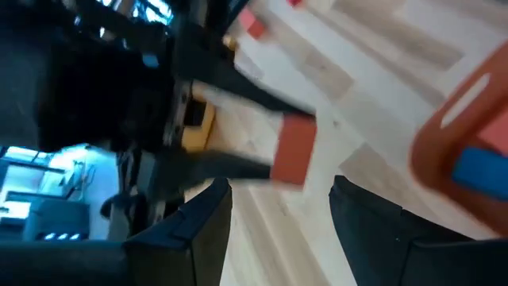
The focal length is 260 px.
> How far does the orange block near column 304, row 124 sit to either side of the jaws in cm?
Right: 1.5cm.
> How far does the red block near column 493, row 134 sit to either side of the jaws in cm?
Right: 17.9cm.
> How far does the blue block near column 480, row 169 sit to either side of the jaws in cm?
Right: 16.8cm.
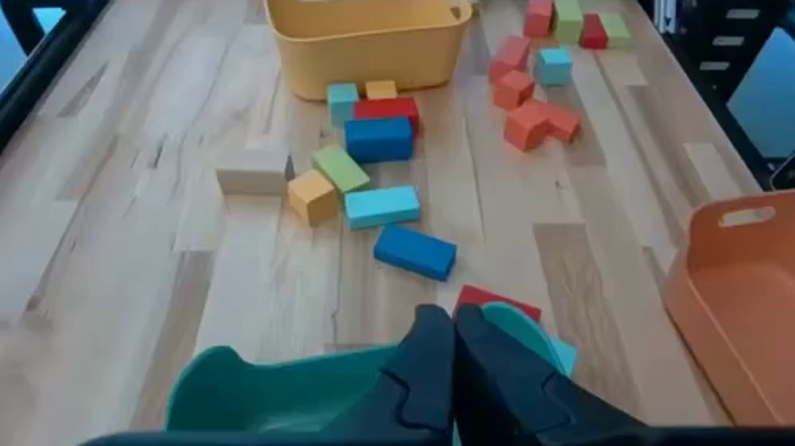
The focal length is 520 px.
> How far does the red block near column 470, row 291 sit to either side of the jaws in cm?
Right: 4.2cm.
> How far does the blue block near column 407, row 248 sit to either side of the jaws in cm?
Left: 0.6cm.
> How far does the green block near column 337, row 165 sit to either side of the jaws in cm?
Left: 6.8cm.
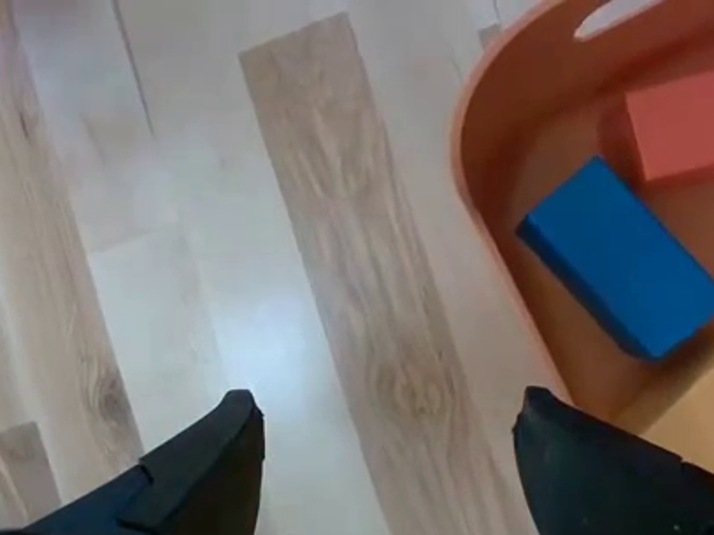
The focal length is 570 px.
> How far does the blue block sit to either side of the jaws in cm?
Right: 8.1cm.
